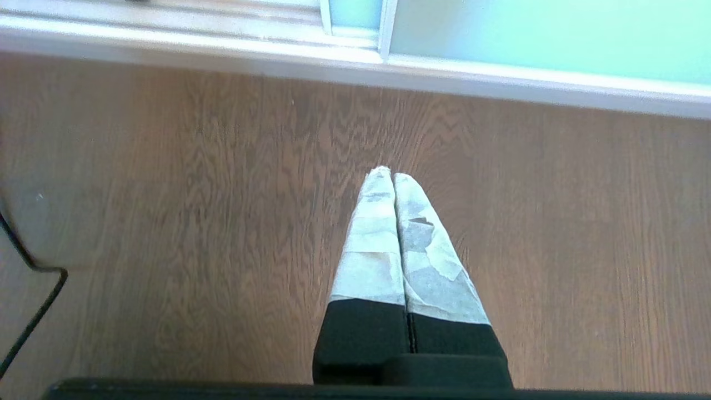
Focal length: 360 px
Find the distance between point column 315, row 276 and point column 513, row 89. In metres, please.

0.509 m

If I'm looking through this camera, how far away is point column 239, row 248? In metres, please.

0.641 m

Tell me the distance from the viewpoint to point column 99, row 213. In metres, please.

0.641 m

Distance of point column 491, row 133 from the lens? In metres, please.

0.691 m

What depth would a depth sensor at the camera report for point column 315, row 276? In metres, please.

0.639 m

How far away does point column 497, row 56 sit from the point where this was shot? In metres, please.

0.586 m

